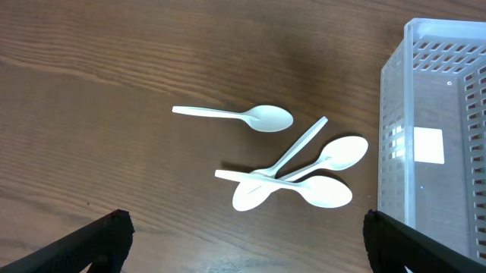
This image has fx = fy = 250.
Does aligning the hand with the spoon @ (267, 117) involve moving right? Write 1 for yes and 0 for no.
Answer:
1
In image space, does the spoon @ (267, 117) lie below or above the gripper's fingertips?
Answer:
Above.
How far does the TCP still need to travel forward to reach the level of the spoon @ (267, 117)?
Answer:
23.8 centimeters.
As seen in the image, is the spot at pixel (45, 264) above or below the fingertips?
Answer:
Below.
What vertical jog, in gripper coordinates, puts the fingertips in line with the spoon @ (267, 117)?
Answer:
5.1 centimeters down.
